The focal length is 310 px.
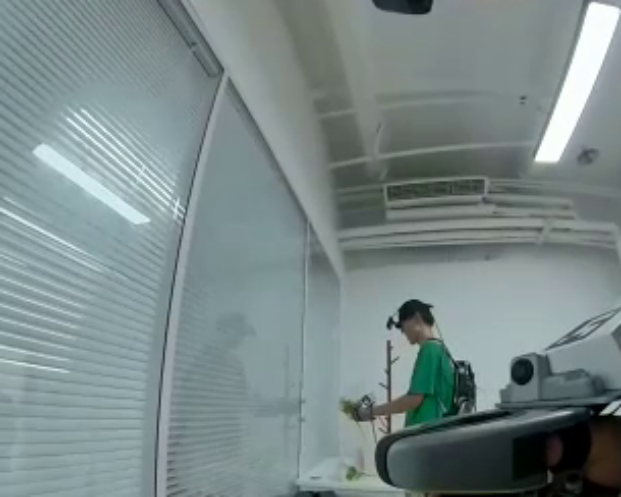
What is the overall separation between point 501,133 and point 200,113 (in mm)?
2498

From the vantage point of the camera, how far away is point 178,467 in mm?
610

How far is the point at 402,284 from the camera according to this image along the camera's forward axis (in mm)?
2948

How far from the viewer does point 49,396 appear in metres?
0.404

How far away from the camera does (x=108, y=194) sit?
2.091 ft

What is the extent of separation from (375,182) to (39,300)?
2.923 metres

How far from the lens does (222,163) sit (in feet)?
3.698

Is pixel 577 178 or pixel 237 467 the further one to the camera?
pixel 577 178

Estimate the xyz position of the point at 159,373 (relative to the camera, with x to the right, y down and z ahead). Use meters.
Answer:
(-0.373, 0.288, 0.660)

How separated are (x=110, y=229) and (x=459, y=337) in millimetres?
2758

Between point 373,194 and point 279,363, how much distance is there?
2.111 m

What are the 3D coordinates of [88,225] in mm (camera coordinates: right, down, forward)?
(-452, -72, 574)

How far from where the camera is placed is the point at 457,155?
2.755m

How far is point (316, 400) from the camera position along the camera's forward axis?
178.3 centimetres

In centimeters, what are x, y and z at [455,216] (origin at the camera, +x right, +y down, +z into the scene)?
(125.1, -31.9, 262.3)

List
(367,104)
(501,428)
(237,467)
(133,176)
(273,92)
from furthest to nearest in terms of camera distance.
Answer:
(367,104), (273,92), (237,467), (133,176), (501,428)

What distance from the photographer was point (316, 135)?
253.6 cm

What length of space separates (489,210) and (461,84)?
1053mm

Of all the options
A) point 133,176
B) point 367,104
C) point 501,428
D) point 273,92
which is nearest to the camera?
point 501,428

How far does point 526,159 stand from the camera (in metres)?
2.520

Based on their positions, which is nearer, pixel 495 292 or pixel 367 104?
pixel 367 104

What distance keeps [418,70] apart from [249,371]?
2285 millimetres

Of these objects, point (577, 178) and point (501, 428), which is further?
point (577, 178)
